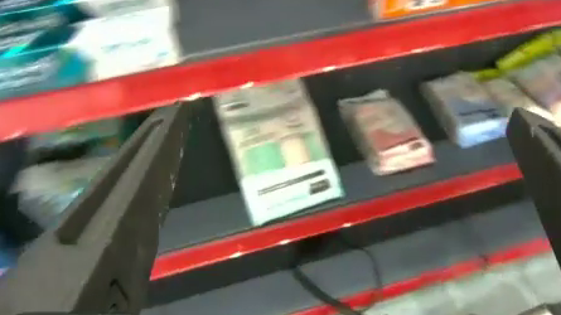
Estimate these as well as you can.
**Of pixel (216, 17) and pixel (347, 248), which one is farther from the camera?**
pixel (347, 248)

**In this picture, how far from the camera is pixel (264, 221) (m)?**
Approximately 0.766 m.

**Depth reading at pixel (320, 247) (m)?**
Somewhere near 1.144 m.

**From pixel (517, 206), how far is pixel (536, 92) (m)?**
Approximately 0.434 m.

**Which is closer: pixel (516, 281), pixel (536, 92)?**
Pixel (536, 92), I think.

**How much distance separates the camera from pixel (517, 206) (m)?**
Somewhere near 1.182 m.

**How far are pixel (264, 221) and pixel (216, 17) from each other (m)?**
Around 0.393 m.

